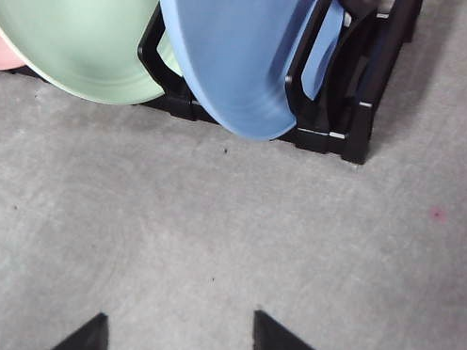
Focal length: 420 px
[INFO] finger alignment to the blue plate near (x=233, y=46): right by 0.03 meters, up by 0.08 meters
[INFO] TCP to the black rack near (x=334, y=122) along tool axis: 0.21 meters
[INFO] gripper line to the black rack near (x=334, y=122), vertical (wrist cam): up by 0.03 meters
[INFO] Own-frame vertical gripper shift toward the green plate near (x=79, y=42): up
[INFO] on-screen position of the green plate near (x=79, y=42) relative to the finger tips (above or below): above
